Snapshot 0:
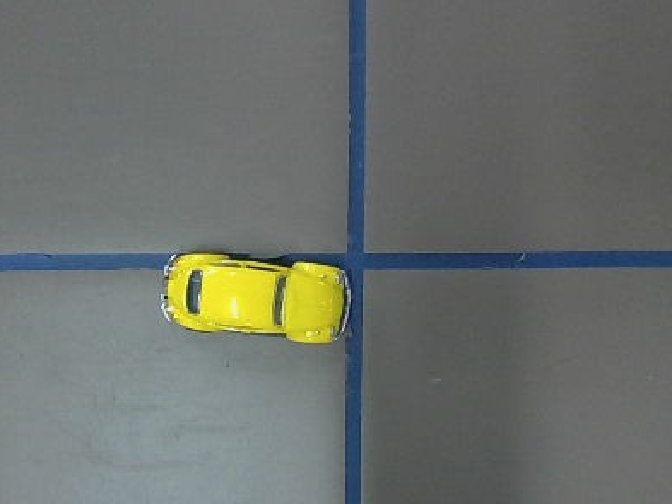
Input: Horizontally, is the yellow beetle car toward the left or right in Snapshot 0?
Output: Left
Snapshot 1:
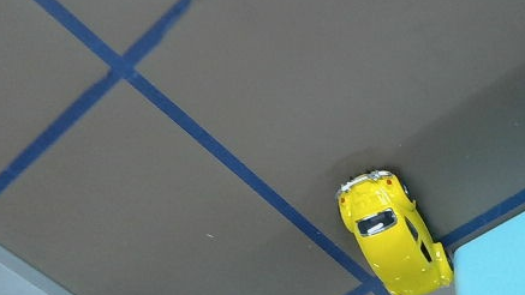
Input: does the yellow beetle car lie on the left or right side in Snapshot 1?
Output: Right
